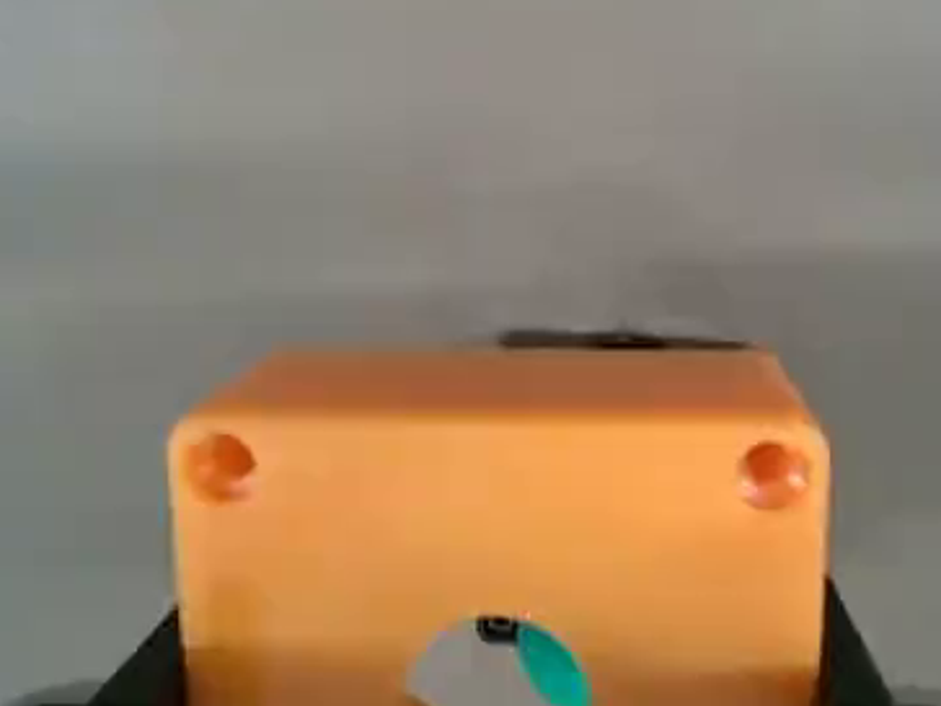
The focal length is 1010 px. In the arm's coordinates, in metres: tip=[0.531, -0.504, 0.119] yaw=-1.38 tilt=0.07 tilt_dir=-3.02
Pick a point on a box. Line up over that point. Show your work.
Box: pixel (492, 531)
Where the gripper would land: (522, 598)
Gap right in the picture ≈ -0.001 m
Gap up in the picture ≈ 0.029 m
Picture right, in the arm's axes = (cos(yaw), sin(yaw)) = (cos(-1.38), sin(-1.38)) = (0.190, -0.982)
Picture up, in the arm's axes = (-sin(yaw), cos(yaw)) = (0.982, 0.190)
Move = gap right * picture right + gap up * picture up = -0.001 * (0.190, -0.982) + 0.029 * (0.982, 0.190) = (0.028, 0.006) m
Target = tip + move = (0.531, -0.504) + (0.028, 0.006) = (0.559, -0.498) m
Length of the move = sqrt(0.028^2 + 0.006^2) = 0.029 m
Lined up before moving (within 0.02 m)? 0.029 >= 0.02, so no
